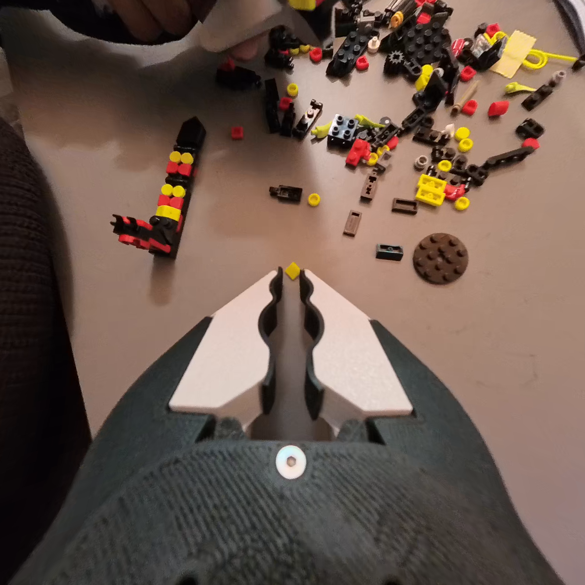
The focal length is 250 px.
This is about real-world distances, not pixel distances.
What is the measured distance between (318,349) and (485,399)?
0.425 feet

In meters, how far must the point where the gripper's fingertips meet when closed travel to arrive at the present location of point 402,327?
0.077

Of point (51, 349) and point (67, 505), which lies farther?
point (51, 349)

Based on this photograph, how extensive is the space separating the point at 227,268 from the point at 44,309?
0.385 ft

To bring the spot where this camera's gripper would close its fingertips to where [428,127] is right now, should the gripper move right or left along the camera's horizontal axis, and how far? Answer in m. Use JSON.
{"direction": "right", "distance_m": 0.091}

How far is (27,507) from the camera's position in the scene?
0.163 meters

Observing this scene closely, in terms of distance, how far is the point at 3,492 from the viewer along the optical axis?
0.145m

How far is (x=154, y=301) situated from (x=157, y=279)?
0.015 m

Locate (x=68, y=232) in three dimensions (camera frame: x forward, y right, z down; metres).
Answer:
(0.178, -0.163, -0.043)

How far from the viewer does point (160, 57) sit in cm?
19.0

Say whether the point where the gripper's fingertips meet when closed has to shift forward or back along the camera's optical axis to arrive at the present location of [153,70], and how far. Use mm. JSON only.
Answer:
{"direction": "forward", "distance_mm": 36}

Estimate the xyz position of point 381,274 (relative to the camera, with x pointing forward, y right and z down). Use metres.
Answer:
(0.158, 0.057, -0.011)

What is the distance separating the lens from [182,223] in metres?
0.170

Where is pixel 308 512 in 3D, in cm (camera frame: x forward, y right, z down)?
(4.3, 0.3, 3.9)

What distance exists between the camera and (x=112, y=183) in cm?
18.0

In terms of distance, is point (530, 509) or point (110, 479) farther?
point (530, 509)

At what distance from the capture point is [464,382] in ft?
0.479

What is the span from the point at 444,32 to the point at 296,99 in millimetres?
110

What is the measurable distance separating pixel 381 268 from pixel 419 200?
1.99 inches

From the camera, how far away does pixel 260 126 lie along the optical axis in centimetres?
17.7

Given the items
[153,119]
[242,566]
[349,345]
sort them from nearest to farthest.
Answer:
[242,566]
[349,345]
[153,119]

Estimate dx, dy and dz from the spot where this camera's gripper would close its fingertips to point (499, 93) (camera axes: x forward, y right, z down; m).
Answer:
(0.013, 0.140, -0.120)

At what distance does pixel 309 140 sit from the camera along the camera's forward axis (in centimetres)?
17.3

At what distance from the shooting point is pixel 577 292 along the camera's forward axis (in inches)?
5.78

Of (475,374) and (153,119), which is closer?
(475,374)

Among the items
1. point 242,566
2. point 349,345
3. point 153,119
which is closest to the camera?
point 242,566

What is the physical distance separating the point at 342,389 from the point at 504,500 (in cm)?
3.7
